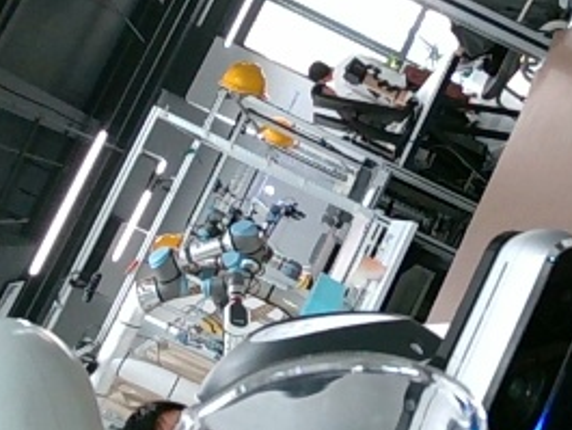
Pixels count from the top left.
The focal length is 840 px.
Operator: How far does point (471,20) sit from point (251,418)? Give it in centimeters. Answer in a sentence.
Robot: Going straight from point (251,418) to point (471,20) covers 146 centimeters.
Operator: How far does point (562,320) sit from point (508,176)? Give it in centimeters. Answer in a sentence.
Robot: Going straight from point (508,176) to point (562,320) covers 107 centimeters.
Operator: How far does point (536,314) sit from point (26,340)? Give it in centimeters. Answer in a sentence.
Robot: Going straight from point (26,340) to point (536,314) covers 35 centimeters.
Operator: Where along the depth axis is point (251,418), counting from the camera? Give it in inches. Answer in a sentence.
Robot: The estimated depth of point (251,418) from the camera is 6 inches.
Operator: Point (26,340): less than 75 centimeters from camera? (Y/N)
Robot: Y
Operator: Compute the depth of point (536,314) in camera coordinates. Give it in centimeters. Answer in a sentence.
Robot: The distance between the lens and point (536,314) is 27 centimeters.
